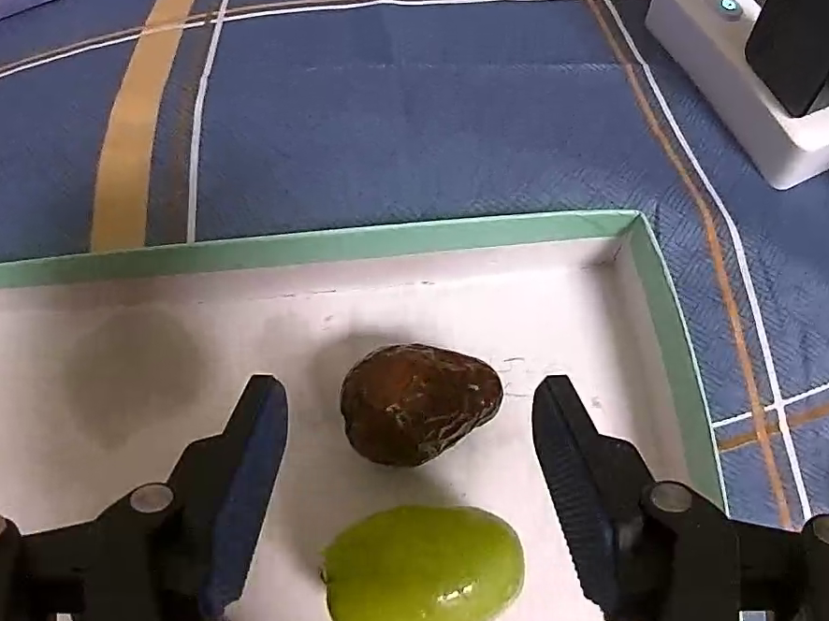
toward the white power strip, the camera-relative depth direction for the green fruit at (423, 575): farther
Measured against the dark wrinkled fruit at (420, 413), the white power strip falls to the right in the image.
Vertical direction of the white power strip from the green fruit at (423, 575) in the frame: up
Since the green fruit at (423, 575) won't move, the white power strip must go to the left in the image to meet it.
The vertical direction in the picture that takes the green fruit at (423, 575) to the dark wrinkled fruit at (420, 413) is up.
